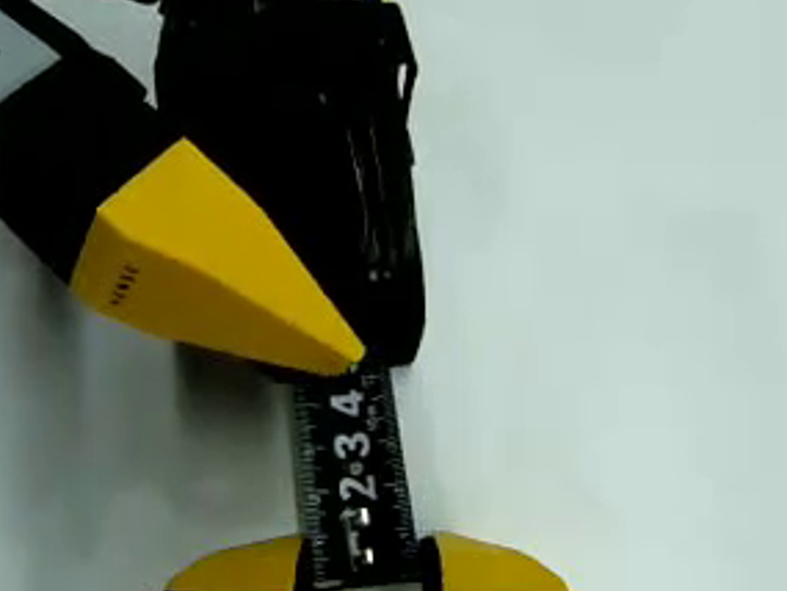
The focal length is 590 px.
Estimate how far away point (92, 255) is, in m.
0.087
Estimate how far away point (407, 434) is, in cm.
13.6
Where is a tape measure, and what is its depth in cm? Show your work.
Position in the image: (352, 490)
Edges: (297, 487), (404, 471)
Size in the image = √((404 - 297)² + (487 - 471)²) = 108 px
Physical size ≈ 2.2 cm
Distance = focal length × physical size / size in the image = 590 × 2.2 / 108 = 12.0 cm
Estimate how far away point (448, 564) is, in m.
0.090
